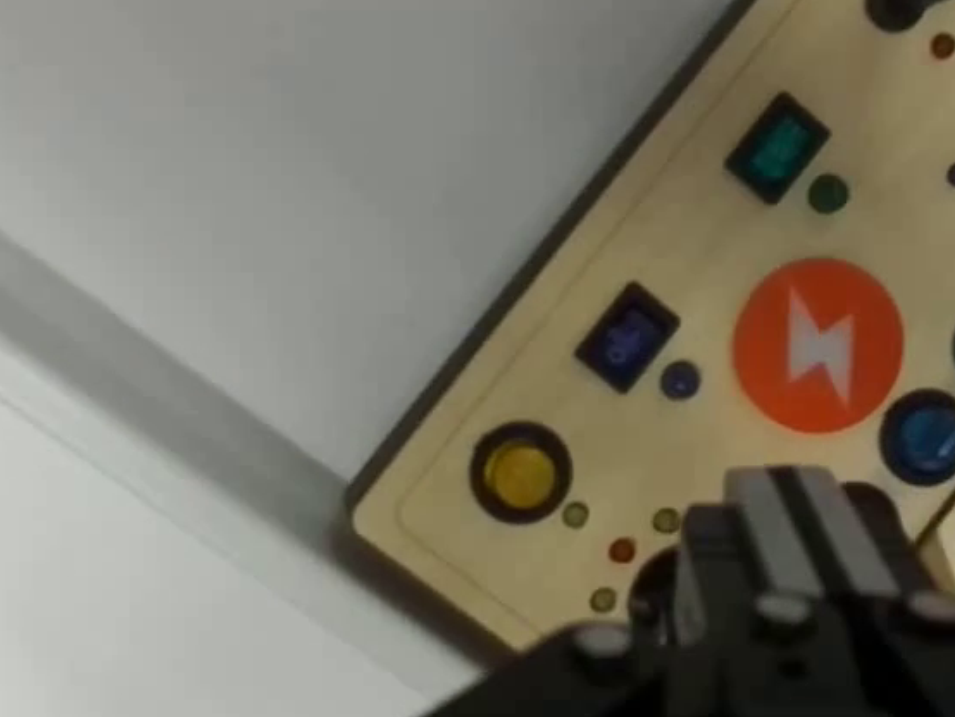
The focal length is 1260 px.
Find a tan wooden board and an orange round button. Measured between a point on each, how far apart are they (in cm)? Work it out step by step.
Tan wooden board: pixel (669, 231), depth: about 27.9 cm
Orange round button: pixel (823, 321), depth: about 28.4 cm
Offset across the image: about 4.0 cm
Depth offset = 28.4 - 27.9 = 0.5 cm
Distance = sqrt(offset across the image^2 + depth offset^2) = sqrt(4.0^2 + 0.5^2) = 4.0 cm
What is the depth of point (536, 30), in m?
0.30
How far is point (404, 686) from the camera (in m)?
0.32
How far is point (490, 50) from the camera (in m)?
0.30
